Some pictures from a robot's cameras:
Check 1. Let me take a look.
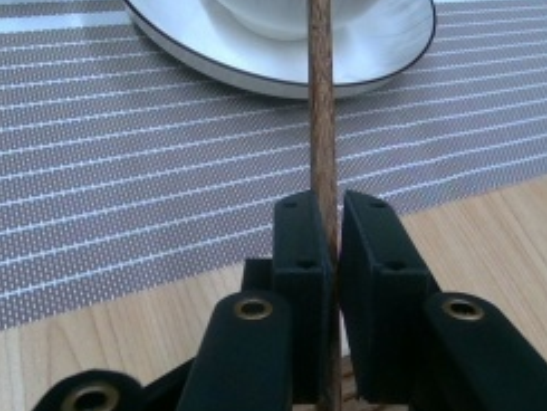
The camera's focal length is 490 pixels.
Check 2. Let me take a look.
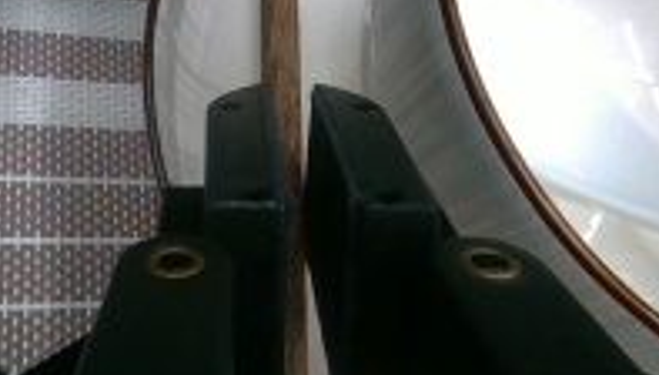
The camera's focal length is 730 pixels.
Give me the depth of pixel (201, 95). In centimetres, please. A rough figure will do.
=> Pixel (201, 95) sits about 15 cm away.
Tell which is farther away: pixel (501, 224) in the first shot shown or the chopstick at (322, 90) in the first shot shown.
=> The farther one is pixel (501, 224) in the first shot shown.
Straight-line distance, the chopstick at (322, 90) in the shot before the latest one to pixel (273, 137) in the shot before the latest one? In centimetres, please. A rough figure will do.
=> ~12 cm
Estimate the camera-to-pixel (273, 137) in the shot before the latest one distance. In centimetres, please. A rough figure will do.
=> Somewhere near 24 cm.
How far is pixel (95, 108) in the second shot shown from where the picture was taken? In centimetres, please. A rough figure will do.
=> 15 cm.
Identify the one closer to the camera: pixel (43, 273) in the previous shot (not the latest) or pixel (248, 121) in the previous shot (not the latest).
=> Pixel (43, 273) in the previous shot (not the latest), by the look of it.
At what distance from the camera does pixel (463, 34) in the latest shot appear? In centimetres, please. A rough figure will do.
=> Estimated at 10 cm.
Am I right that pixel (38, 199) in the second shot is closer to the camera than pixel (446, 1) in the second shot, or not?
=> No.
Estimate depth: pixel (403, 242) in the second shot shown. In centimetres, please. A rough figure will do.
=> About 8 cm from the camera.
